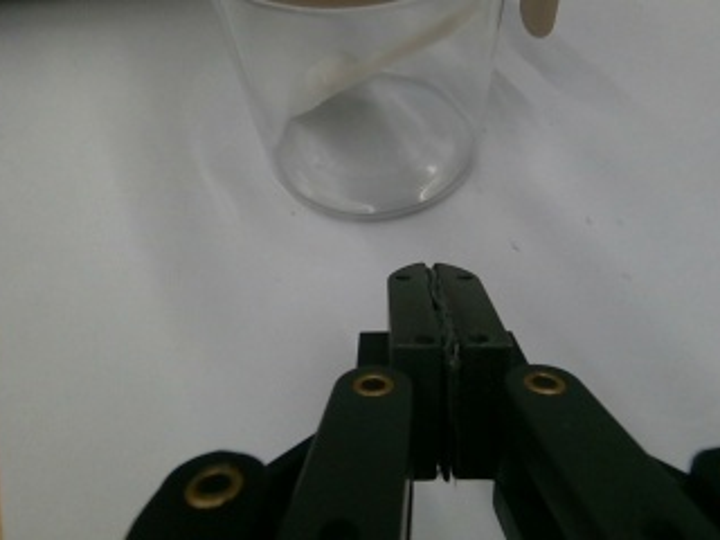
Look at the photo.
Query: how far is the spot at [187, 397] from the spot at [102, 487] in real life
Reply in plain English.
Result: They're about 3.0 cm apart.
Query: Quick one: depth of the spot at [102, 487]? Reply in plain English.
Result: I'd estimate 13.1 cm.
Query: Estimate how far from the lens the spot at [271, 325] is. Reply in plain English.
Result: It's about 15.1 cm away.
Query: How much distance separates the camera from the spot at [433, 399]? Reply in plain English.
Result: Roughly 7.6 cm from the viewpoint.
Query: distance from camera to the spot at [37, 502]? Reply in plain English.
Result: I'd say 13.0 cm.
Query: Find the distance between the spot at [433, 399] and the spot at [253, 334]. Reply in plain English.
Result: I'd say 8.5 cm.
Query: Is the spot at [253, 334] less than 28 cm from the camera? Return a boolean.
Result: True
